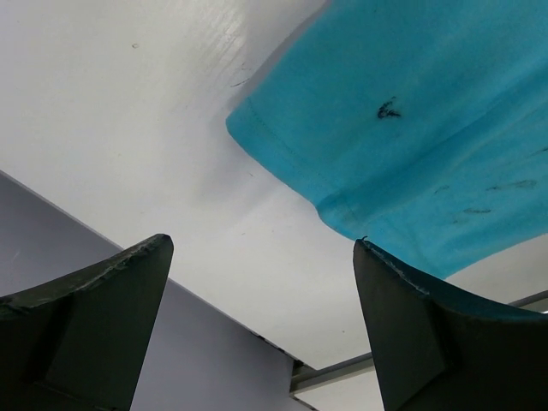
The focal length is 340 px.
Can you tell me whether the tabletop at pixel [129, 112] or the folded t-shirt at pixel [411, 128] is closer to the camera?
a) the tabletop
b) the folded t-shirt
b

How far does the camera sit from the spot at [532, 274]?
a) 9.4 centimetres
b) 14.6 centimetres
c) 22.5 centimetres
c

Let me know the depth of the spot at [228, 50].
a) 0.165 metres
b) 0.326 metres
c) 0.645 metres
a

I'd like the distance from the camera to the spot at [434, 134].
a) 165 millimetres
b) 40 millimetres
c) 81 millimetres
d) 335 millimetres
a

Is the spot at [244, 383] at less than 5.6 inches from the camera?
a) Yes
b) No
b

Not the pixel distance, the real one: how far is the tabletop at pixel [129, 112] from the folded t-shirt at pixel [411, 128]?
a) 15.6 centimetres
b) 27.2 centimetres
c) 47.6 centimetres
a

